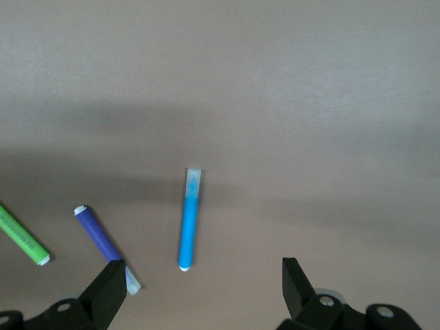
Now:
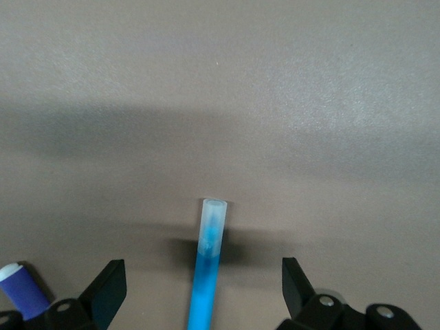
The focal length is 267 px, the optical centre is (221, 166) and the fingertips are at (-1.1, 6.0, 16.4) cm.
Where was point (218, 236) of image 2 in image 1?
[196, 189]
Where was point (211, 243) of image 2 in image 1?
[192, 192]
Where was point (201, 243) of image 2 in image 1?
[187, 193]
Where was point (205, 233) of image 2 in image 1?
[189, 187]
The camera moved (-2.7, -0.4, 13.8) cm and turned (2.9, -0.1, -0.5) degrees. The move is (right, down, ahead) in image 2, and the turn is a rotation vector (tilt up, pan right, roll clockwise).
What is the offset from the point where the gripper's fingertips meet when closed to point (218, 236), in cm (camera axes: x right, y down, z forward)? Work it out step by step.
In image 1: (196, 189)
Lens distortion: small
Without the rotation = (196, 189) rotated by (-2.9, 0.1, 0.5) degrees = (196, 202)
Disparity in y = 202 - 236 = -34 px
Pixels from centre = 202 - 166 = 36 px
Depth = (focal length * move down - pixels from centre * move ahead) / disparity = (267 * (-0.4) - 36 * 13.8) / (-34) = (-106.8 - 496.8) / (-34) = -603.6 / (-34) = 17.8 cm
Right of the camera = (x - centre x) * depth / focal length = (218 - 221) * 17.8 / 267 = -0.2 cm
Down from the camera = (y - centre y) * depth / focal length = (236 - 166) * 17.8 / 267 = 4.7 cm
From the fingertips = (right, down, depth) - fingertips = (-0.2, 4.7, 17.8) - (-1.1, 6.0, 16.4) = (0.9, -1.3, 1.4) cm
Between the fingers? no
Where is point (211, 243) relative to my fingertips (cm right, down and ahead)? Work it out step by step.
In image 1: (192, 192)
Lens distortion: small
Without the rotation = (192, 192) rotated by (-2.9, 0.1, 0.5) degrees = (192, 205)
Disparity in y = 205 - 243 = -38 px
Pixels from centre = 205 - 166 = 39 px
Depth = (focal length * move down - pixels from centre * move ahead) / disparity = (267 * (-0.4) - 39 * 13.8) / (-38) = (-106.8 - 538.2) / (-38) = -645 / (-38) = 17.0 cm
Right of the camera = (x - centre x) * depth / focal length = (211 - 221) * 17.0 / 267 = -0.6 cm
Down from the camera = (y - centre y) * depth / focal length = (243 - 166) * 17.0 / 267 = 4.9 cm
From the fingertips = (right, down, depth) - fingertips = (-0.6, 4.9, 17.0) - (-1.1, 6.0, 16.4) = (0.5, -1.1, 0.6) cm
Between the fingers? maybe
